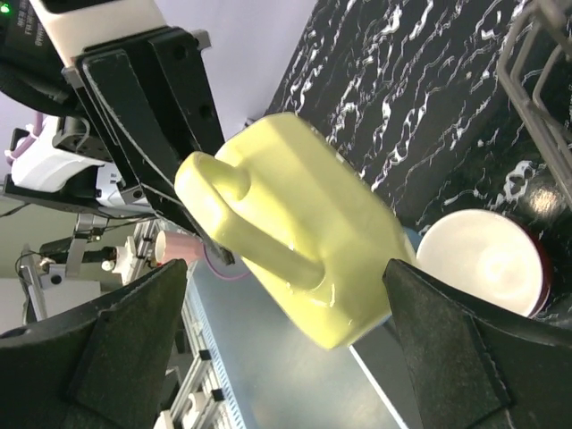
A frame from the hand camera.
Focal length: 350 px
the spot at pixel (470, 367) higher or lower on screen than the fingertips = Lower.
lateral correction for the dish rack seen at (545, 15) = Right.
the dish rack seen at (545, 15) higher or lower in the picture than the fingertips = Higher.
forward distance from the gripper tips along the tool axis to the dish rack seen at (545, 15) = 0.169m.
